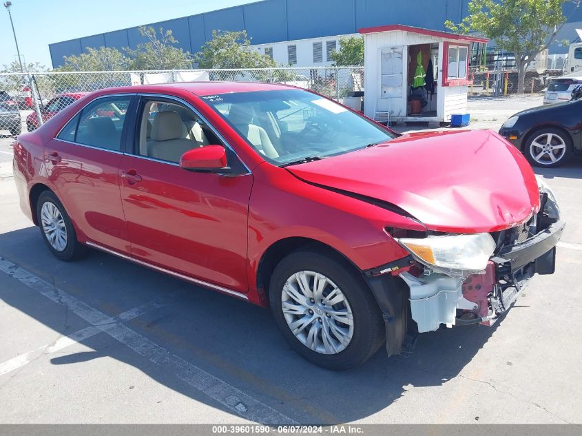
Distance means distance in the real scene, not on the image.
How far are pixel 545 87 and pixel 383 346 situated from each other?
29518 mm

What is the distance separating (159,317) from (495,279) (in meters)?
2.51

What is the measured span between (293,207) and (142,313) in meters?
1.83

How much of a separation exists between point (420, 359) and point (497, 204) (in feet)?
3.55

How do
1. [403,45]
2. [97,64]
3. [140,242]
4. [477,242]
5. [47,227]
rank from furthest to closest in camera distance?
1. [97,64]
2. [403,45]
3. [47,227]
4. [140,242]
5. [477,242]

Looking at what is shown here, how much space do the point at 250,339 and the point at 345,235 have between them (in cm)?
127

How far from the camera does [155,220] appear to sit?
12.3 ft

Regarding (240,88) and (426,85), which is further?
(426,85)

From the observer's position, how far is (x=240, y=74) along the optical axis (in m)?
21.5

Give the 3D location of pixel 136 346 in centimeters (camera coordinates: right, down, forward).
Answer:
(-109, 91, 348)

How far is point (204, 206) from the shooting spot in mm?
3363

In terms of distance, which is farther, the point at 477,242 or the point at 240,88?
the point at 240,88

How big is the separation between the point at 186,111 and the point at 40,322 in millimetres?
2037

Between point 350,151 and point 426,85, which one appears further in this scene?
point 426,85

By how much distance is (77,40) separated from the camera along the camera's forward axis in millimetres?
66375

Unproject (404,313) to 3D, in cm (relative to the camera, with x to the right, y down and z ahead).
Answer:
(63, 53, 274)

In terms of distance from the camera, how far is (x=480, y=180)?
3.06 meters

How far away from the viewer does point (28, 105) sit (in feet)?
47.1

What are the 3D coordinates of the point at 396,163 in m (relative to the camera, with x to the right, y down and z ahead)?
(0.68, -0.35, 3.16)

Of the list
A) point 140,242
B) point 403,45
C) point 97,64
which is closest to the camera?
point 140,242

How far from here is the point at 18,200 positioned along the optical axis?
321 inches

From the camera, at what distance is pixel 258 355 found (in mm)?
3291

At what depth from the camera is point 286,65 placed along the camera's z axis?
1751 inches
